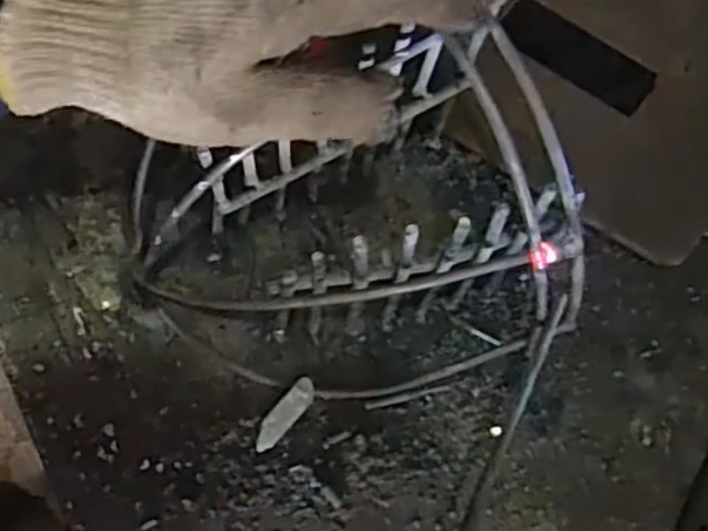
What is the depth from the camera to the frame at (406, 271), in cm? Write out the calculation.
Opposite edges: (135, 285), (555, 128)
True size across the line of sight ≈ 20.5 cm
Apparent size = sqrt((555 - 135)^2 + (285 - 128)^2) = 448 px
Focal length ≈ 790 px
Distance = focal length * true size / apparent size = 790 * 20.5 / 448 = 36.1 cm
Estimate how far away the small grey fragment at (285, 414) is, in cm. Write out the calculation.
Opposite edges: (313, 383), (255, 448)
True size across the line of sight ≈ 4.2 cm
Apparent size = sqrt((313 - 255)^2 + (448 - 383)^2) = 87 px
Distance = focal length * true size / apparent size = 790 * 4.2 / 87 = 38.1 cm
